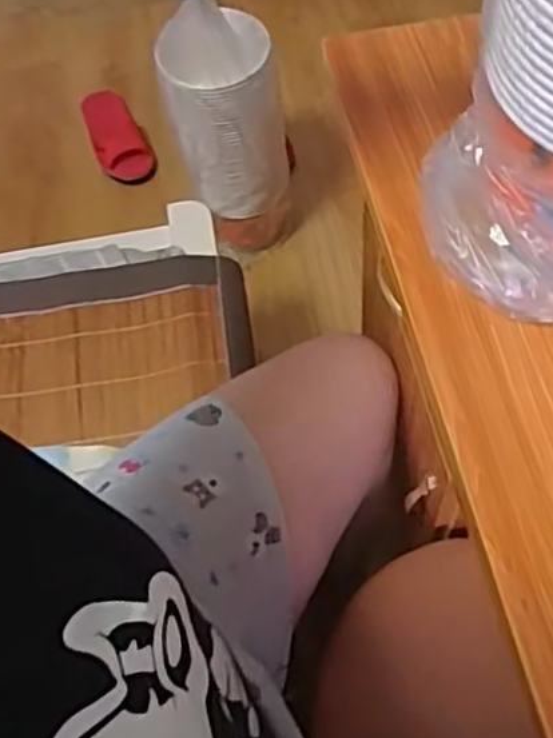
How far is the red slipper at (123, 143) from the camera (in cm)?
152.9
